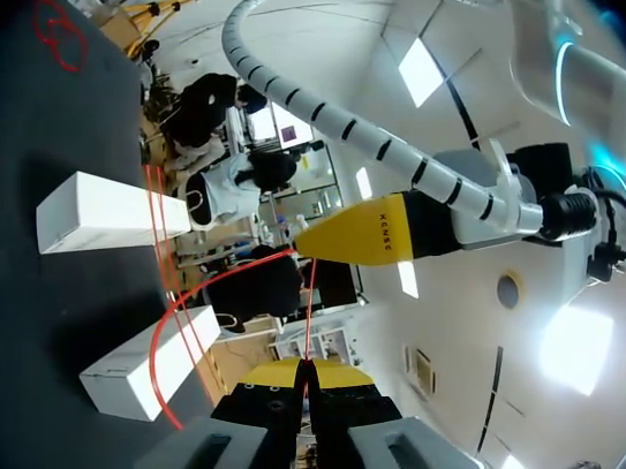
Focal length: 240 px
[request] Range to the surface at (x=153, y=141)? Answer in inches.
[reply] roughly 70 in
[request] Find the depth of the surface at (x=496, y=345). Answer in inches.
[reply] roughly 65 in
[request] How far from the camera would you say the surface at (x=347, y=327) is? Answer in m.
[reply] roughly 4.70 m
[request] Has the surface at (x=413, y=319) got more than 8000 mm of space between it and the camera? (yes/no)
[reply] no
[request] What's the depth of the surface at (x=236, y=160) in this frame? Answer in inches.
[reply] roughly 52 in
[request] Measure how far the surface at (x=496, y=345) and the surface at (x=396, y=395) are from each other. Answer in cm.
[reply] roughly 396 cm
